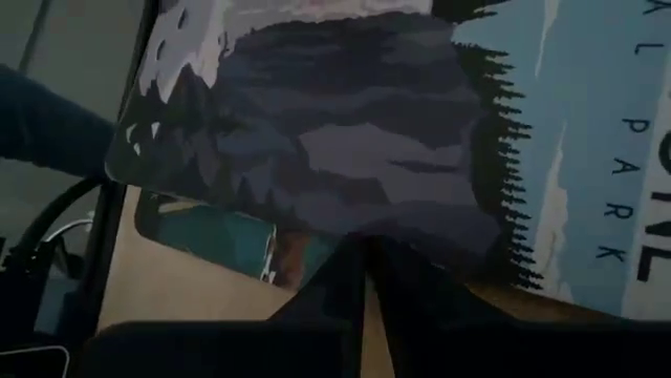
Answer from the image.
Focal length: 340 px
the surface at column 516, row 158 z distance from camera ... 0.085 metres
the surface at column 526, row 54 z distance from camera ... 0.089 metres
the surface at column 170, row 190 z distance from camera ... 0.128 metres
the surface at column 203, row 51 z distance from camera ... 0.134 metres
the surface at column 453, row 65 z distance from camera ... 0.097 metres
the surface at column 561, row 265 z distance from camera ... 0.078 metres
